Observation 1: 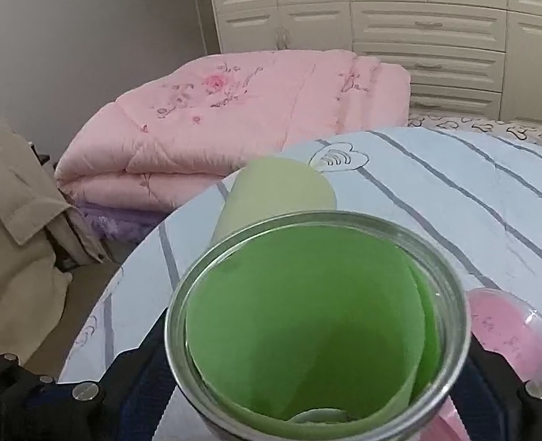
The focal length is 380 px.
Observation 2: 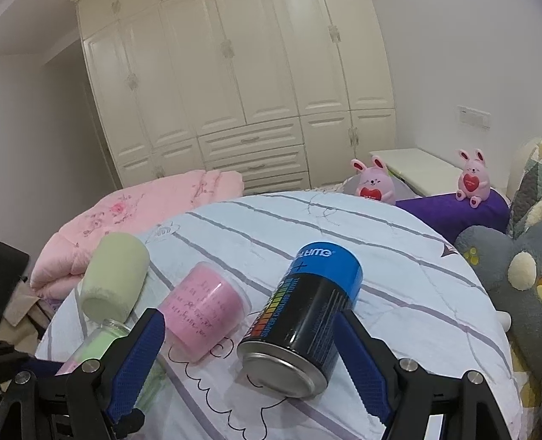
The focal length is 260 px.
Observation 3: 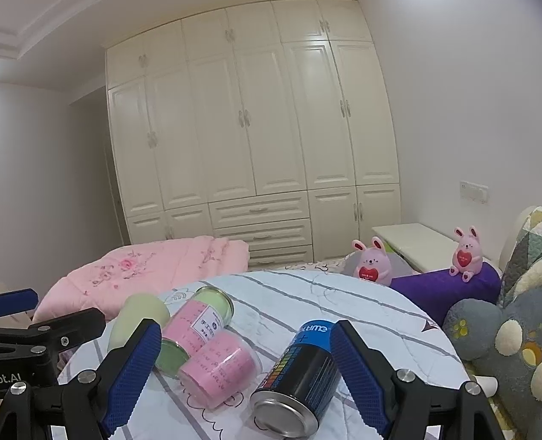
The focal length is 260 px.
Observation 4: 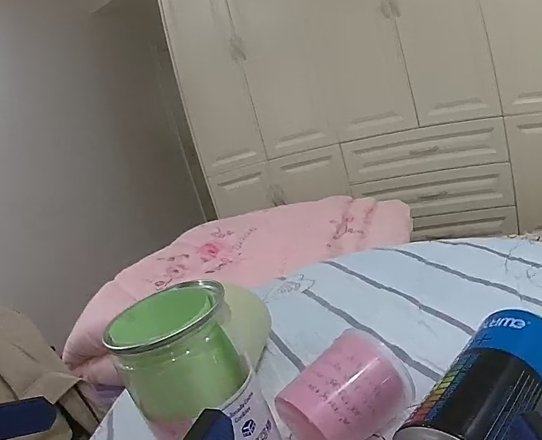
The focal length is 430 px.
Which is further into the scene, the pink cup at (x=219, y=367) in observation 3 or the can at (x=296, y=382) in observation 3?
The pink cup.
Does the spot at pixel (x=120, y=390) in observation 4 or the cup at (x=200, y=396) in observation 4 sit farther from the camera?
The spot at pixel (x=120, y=390) in observation 4.
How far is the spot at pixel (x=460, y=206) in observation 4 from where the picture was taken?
76.5 in.
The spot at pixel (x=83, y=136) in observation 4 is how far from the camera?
114.0 in.
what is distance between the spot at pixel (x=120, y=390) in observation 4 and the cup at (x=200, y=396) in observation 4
44.2 in.
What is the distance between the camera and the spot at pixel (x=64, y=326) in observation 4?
97.6 in.
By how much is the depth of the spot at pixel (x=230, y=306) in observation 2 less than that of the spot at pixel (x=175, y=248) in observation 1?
4.6 in.
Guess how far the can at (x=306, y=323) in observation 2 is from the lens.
5.8 in.
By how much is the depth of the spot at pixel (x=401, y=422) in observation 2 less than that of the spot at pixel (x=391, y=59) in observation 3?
62.0 in.
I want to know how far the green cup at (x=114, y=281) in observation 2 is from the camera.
9.6 in.
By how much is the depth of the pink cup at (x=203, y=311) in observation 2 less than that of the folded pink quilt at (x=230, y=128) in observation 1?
28.2 in.
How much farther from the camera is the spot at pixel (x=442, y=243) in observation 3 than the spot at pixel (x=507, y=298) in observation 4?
36.4 in.
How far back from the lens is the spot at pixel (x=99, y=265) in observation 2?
10.0 in.
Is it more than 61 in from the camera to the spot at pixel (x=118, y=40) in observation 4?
Yep.
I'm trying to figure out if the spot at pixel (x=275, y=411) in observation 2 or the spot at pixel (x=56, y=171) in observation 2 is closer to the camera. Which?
The spot at pixel (x=275, y=411) in observation 2.
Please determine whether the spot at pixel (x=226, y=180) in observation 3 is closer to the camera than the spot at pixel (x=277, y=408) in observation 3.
Nope.
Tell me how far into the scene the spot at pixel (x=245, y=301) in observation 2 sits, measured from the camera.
8.3 in.
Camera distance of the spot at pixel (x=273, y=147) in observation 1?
33.1 in.
